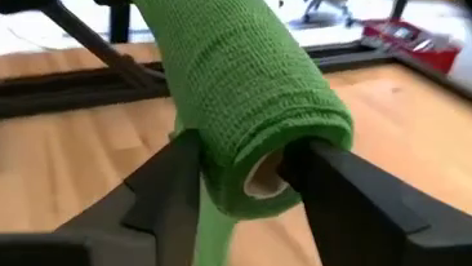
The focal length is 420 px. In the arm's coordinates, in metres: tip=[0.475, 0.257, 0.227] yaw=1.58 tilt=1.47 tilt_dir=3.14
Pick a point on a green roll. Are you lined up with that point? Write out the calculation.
Green roll: pixel (253, 94)
Spot straight below the gripper: (254, 145)
Offset right in the image ≈ -0.002 m
Offset up in the image ≈ 0.001 m
Image right, in the arm's axes = (cos(yaw), sin(yaw)) = (cos(1.58), sin(1.58)) = (-0.009, 1.000)
Image up, in the arm's axes = (-sin(yaw), cos(yaw)) = (-1.000, -0.009)
Move = offset right × image right + offset up × image up = -0.002 × (-0.009, 1.000) + 0.001 × (-1.000, -0.009) = (-0.001, -0.002) m
Target = tip + move = (0.475, 0.257) + (-0.001, -0.002) = (0.474, 0.255) m
Length of the move = √((-0.001)² + (-0.002)²) = 0.002 m
Lined up (within 0.02 m)? 0.002 < 0.02, so yes
